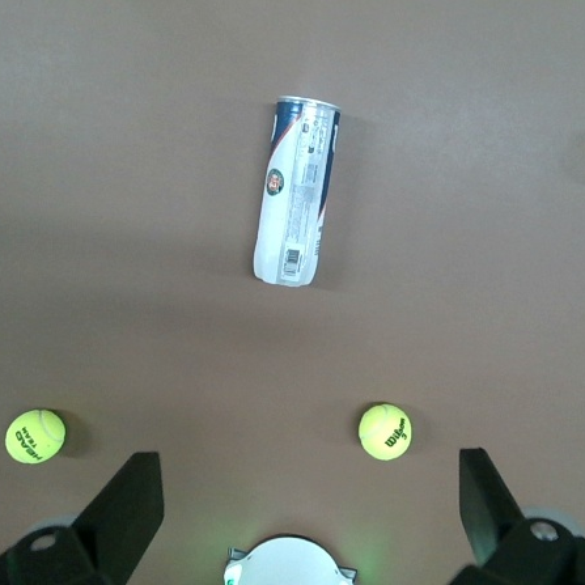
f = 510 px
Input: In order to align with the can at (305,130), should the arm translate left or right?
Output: left
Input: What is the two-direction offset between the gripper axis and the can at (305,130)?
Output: 2.8 cm left / 16.9 cm up
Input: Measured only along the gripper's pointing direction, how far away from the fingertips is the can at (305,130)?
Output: about 40.9 cm
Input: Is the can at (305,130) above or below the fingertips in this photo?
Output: above
